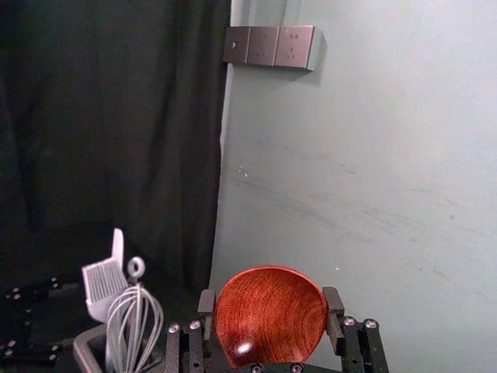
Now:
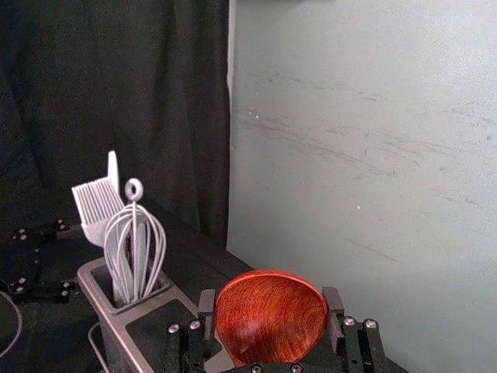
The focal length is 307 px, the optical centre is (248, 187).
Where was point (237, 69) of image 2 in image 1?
[229, 130]
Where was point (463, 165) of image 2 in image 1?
[431, 239]
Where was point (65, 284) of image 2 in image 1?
[54, 347]
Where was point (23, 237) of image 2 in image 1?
[17, 296]
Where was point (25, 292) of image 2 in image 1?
[13, 356]
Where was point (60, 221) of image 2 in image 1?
[53, 280]
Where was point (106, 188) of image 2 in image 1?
[113, 269]
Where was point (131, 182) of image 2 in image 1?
[134, 260]
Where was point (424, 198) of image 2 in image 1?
[397, 266]
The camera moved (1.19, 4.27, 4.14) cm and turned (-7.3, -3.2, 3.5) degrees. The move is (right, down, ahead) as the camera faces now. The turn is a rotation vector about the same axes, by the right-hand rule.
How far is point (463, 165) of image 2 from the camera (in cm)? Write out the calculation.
Match in image 1: (431, 239)
Lens distortion: small
With the camera's turn undone = (431, 239) rotated by (7.3, 3.2, -3.5) degrees = (455, 189)
Disparity in y = 189 - 165 = 24 px
Pixels from centre = 189 - 187 = 2 px
Depth = (focal length × move down - pixels from centre × move ahead) / disparity = (307 × 4.27 - 2 × 4.14) / 24 = (1310.89 - 8.28) / 24 = 1302.61 / 24 = 54.3 cm
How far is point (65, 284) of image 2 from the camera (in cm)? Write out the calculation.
Match in image 1: (54, 347)
Lens distortion: small
With the camera's turn undone = (54, 347) rotated by (7.3, 3.2, -3.5) degrees = (95, 306)
Disparity in x = 95 - 65 = 30 px
Pixels from centre = 95 - 248 = -153 px
Depth = (focal length × move right - pixels from centre × move ahead) / disparity = (307 × 1.19 - (-153) × 4.14) / 30 = (365.33 - (-633.42)) / 30 = 998.75 / 30 = 33.3 cm
